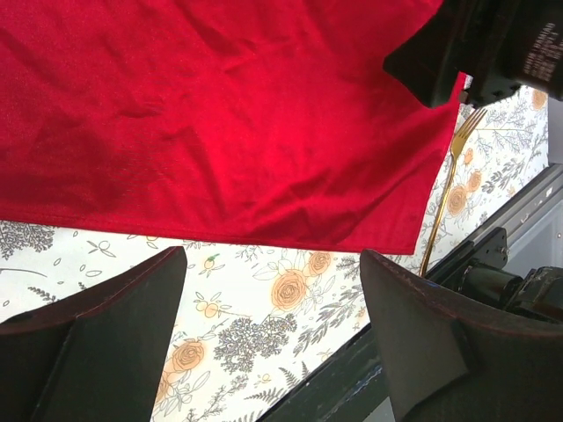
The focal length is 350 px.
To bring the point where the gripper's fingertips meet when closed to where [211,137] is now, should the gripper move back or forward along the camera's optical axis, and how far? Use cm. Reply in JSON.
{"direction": "forward", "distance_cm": 10.8}

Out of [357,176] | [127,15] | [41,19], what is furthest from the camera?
[357,176]

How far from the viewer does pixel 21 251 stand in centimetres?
21.2

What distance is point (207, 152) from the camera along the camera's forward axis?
258 mm

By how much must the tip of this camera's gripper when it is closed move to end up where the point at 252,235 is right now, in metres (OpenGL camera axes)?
(-0.018, 0.000, -0.144)

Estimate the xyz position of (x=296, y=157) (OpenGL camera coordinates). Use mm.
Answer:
(19, 49, -299)

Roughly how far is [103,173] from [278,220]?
14.3 centimetres

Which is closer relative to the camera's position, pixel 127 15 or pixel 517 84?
pixel 127 15

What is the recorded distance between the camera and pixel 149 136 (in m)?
0.23

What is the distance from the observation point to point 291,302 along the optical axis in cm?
33.3

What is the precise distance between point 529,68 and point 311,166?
167mm

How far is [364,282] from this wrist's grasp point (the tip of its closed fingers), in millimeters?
40

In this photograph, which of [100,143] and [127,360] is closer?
[127,360]

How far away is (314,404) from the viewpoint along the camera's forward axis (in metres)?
0.38

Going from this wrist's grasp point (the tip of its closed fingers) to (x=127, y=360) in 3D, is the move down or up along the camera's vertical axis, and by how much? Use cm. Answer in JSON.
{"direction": "down", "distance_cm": 2.2}

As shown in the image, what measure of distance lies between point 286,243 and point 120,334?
23.0cm

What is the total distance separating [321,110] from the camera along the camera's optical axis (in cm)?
30.2

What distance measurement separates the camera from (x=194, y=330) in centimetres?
28.6

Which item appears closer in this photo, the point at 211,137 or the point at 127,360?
the point at 127,360

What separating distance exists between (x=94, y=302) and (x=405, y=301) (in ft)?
0.27

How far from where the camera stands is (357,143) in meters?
0.33

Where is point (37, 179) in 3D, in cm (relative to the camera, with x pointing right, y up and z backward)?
(-14.4, 2.1, -20.8)

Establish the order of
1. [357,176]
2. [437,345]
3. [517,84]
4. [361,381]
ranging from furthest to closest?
[361,381] → [357,176] → [517,84] → [437,345]

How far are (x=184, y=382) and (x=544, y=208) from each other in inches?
24.32

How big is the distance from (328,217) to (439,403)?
0.26 metres

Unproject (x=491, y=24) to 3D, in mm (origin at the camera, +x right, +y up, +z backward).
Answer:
(144, 126, -226)

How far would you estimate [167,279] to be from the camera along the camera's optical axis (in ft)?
0.42
